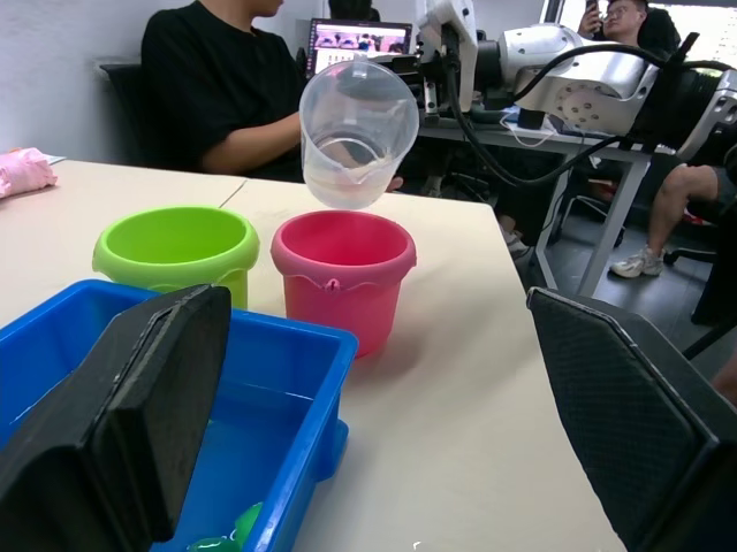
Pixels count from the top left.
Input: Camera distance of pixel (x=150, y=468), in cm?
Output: Roughly 6.2 centimetres.
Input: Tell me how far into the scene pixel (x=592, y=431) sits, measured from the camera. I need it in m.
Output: Looks like 0.077 metres.
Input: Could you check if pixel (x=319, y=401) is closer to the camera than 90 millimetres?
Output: no
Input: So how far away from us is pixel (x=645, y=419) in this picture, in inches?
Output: 2.5 inches from the camera.
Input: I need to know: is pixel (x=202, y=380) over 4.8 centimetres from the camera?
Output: yes
